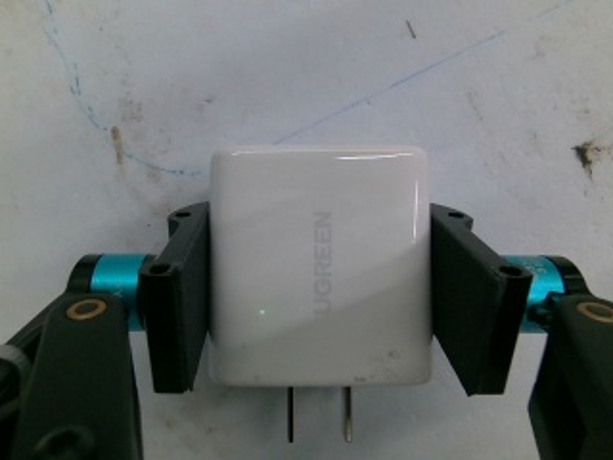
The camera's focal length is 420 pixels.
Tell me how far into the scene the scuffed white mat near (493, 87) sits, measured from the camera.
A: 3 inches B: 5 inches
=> B: 5 inches
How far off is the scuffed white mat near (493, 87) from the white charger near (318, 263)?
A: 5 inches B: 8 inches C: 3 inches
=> C: 3 inches
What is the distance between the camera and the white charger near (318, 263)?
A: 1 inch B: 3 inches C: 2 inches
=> B: 3 inches
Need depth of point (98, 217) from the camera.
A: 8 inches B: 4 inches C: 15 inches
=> B: 4 inches
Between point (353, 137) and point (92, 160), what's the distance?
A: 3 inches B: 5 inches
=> A: 3 inches
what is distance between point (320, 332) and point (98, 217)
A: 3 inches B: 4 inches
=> A: 3 inches
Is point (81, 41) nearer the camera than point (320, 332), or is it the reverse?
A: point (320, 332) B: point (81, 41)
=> A: point (320, 332)
